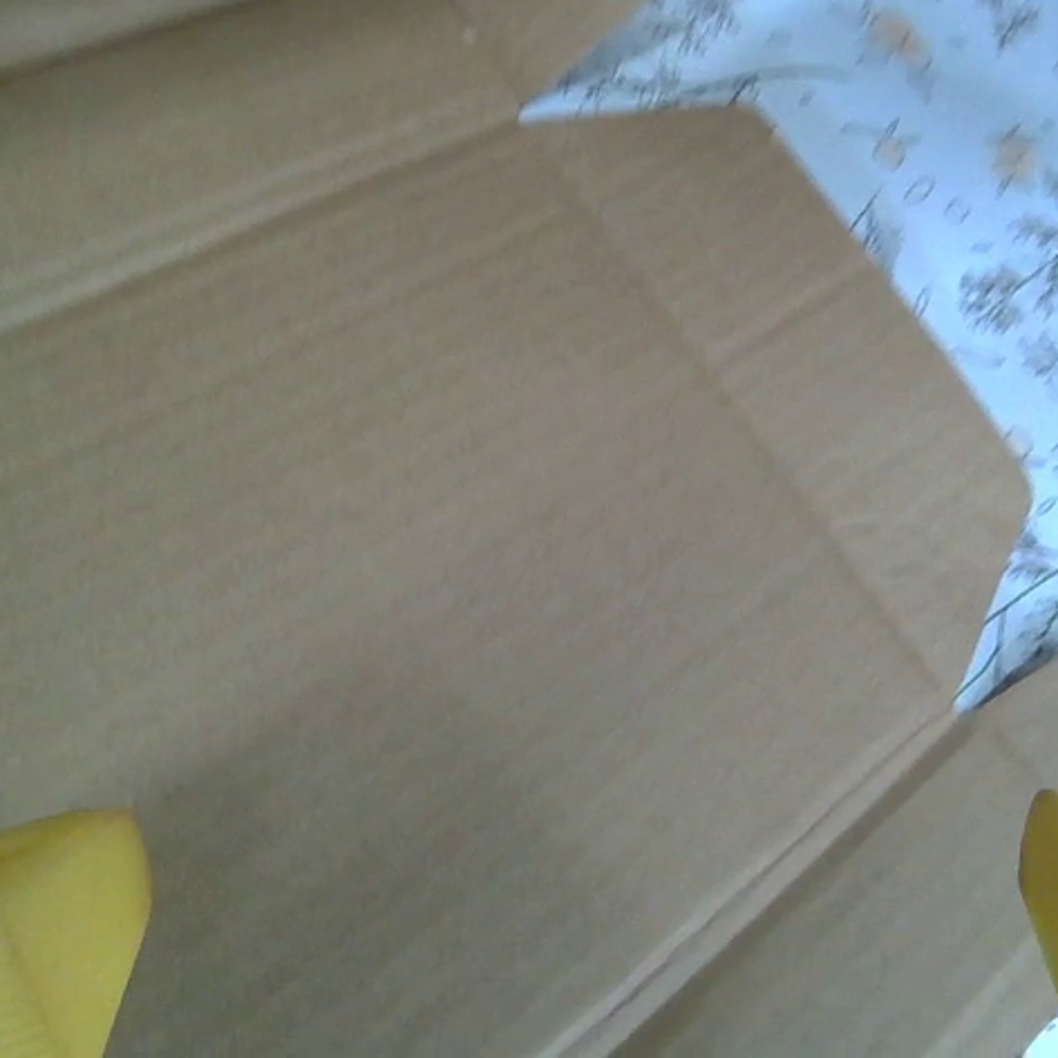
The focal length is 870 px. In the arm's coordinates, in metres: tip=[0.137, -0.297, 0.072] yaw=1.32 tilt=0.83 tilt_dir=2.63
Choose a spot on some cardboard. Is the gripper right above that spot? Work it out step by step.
Cardboard: pixel (403, 488)
Going straight down, the gripper lands at: (486, 838)
Offset right in the picture ≈ -0.017 m
Offset up in the picture ≈ 0.062 m
Picture right, in the arm's axes = (cos(yaw), sin(yaw)) = (cos(1.32), sin(1.32)) = (0.248, 0.969)
Picture up, in the arm's axes = (-sin(yaw), cos(yaw)) = (-0.969, 0.248)
Move = offset right × picture right + offset up × picture up = -0.017 × (0.248, 0.969) + 0.062 × (-0.969, 0.248) = (-0.064, -0.001) m
Goal = tip + move = (0.137, -0.297) + (-0.064, -0.001) = (0.073, -0.298) m
Length of the move = √((-0.064)² + (-0.001)²) = 0.064 m
Lined up (within 0.02 m)? 0.064 ≥ 0.02, so no
